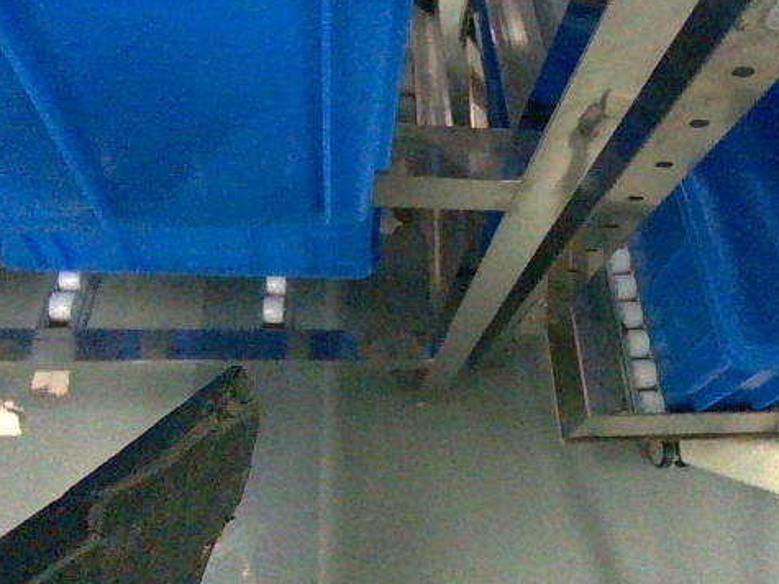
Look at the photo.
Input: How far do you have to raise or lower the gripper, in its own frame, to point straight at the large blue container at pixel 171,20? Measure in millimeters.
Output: 28 millimeters up
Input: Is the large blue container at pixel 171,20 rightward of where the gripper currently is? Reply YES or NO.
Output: NO
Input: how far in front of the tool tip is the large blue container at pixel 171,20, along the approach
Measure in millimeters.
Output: approximately 133 millimeters
